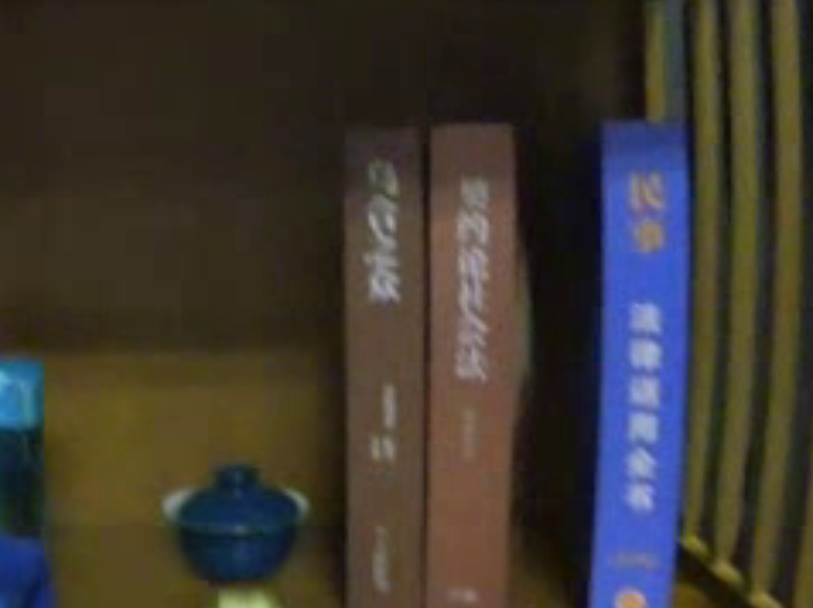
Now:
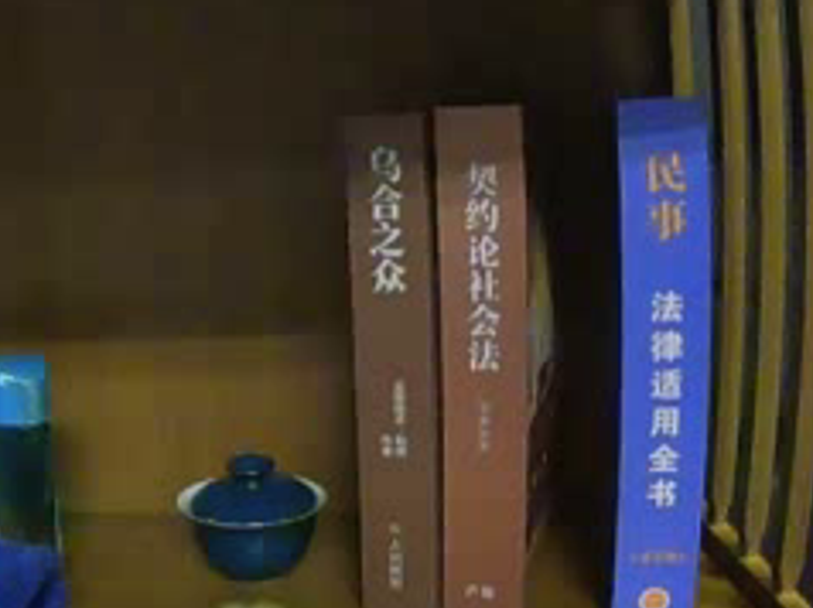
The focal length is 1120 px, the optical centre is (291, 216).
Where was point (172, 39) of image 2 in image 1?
[169, 61]
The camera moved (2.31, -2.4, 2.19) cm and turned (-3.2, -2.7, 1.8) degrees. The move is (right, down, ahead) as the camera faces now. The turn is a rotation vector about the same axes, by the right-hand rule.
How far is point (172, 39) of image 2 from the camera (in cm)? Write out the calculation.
Match in image 1: (169, 61)
Lens distortion: too large to triangulate
Estimated depth ≈ 63.2 cm
